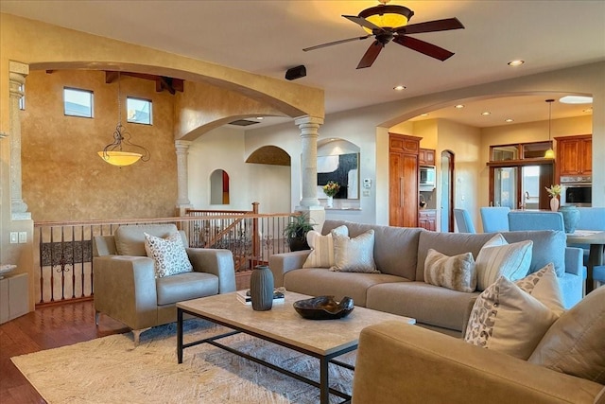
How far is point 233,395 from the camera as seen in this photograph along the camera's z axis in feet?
8.11

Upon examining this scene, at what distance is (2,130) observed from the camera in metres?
3.91

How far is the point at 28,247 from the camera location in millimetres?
4172

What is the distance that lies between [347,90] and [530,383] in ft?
19.8

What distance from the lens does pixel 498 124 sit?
33.2ft

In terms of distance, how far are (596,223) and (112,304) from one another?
5429mm

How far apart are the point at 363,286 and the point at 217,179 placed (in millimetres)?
8304

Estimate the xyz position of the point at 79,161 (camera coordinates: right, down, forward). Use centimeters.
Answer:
(-467, -85, 870)

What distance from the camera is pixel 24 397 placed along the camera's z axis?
2.46 metres

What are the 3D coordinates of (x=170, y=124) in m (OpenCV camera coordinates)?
(-3.20, -1.88, 10.06)

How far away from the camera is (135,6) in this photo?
12.2 ft

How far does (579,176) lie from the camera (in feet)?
28.0

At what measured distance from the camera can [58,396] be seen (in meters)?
2.46

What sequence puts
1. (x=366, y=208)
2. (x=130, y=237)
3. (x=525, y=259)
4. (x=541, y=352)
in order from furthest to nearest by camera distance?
1. (x=366, y=208)
2. (x=130, y=237)
3. (x=525, y=259)
4. (x=541, y=352)

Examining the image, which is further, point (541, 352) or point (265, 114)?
point (265, 114)

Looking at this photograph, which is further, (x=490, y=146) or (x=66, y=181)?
(x=490, y=146)

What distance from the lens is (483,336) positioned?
1.50 metres

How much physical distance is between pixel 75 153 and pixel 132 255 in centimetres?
600

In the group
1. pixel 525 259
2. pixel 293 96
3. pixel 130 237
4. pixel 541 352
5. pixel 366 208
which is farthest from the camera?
pixel 366 208

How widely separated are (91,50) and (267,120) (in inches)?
217

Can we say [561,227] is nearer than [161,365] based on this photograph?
No

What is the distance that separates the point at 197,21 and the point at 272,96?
2.16m

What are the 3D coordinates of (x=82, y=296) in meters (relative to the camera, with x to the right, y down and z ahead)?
(-2.64, 1.13, 4.97)
